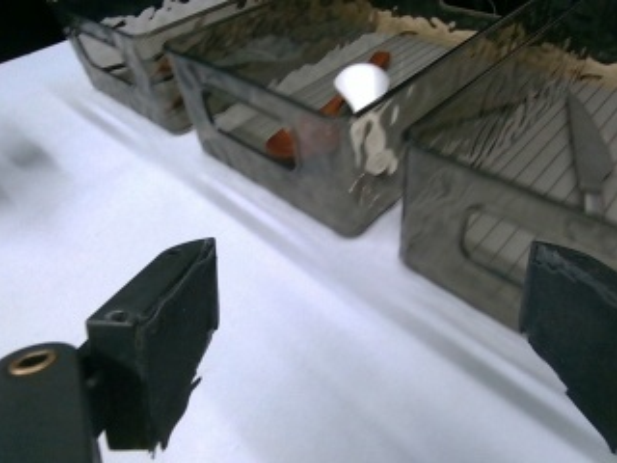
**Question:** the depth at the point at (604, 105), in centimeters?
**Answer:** Maybe 29.3 cm.

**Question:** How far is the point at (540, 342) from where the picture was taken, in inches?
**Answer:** Depth: 3.4 in.

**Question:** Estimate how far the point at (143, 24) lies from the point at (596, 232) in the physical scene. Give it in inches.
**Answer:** I get 17.3 in.

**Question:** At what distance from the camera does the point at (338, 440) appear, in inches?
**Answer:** Somewhere near 6.4 in.

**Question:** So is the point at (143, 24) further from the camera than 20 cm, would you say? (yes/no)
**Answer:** Yes

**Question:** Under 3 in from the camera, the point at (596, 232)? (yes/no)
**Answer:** No

